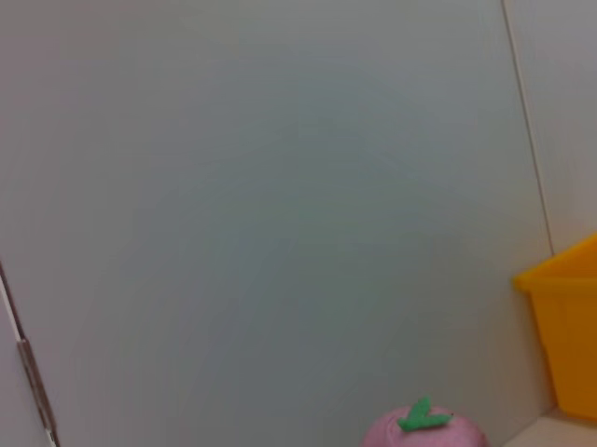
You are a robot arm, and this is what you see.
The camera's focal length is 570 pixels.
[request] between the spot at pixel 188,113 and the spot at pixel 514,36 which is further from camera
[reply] the spot at pixel 514,36
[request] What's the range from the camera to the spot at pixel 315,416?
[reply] 33.8cm
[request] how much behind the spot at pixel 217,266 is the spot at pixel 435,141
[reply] 9.7cm
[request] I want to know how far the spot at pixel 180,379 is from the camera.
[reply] 29.3cm
